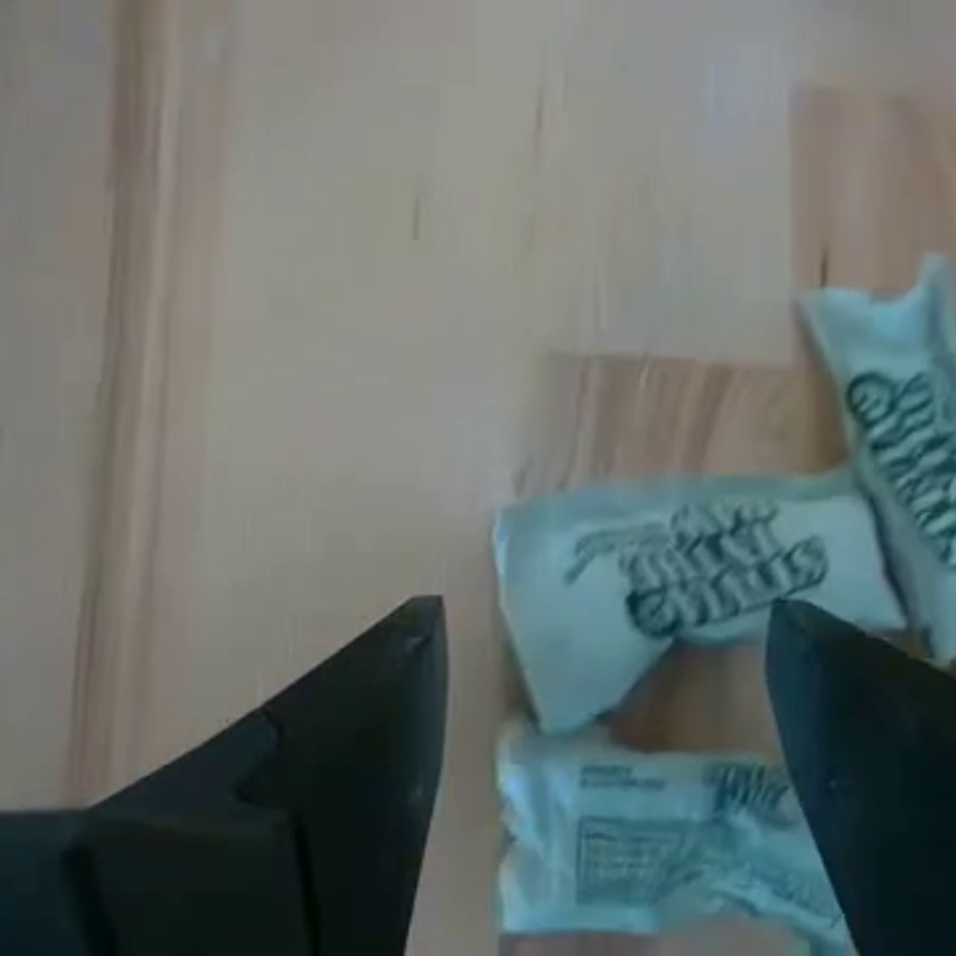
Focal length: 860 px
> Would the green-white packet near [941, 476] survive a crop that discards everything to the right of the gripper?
no
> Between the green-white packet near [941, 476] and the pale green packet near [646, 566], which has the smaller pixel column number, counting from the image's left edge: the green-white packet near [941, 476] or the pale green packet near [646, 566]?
the pale green packet
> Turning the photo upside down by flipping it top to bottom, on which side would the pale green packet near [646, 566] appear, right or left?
right
